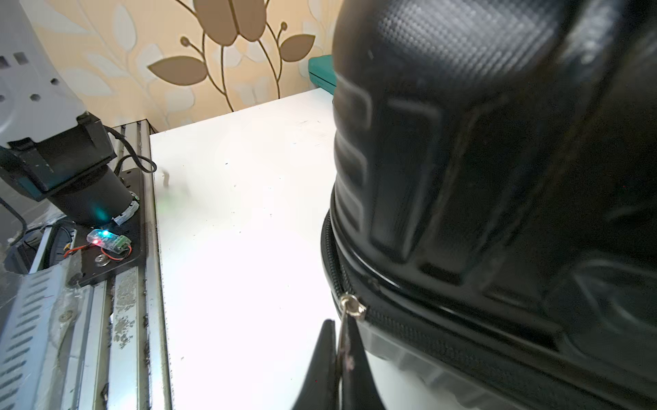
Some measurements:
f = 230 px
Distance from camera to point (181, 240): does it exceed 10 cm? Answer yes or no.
Yes
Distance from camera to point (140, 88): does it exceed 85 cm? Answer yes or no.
No
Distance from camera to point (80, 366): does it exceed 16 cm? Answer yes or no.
Yes
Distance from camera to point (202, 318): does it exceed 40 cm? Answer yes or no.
No
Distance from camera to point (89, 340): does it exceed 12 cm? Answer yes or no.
Yes
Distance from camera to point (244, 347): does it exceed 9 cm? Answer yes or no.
Yes
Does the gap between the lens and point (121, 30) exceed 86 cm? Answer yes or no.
No
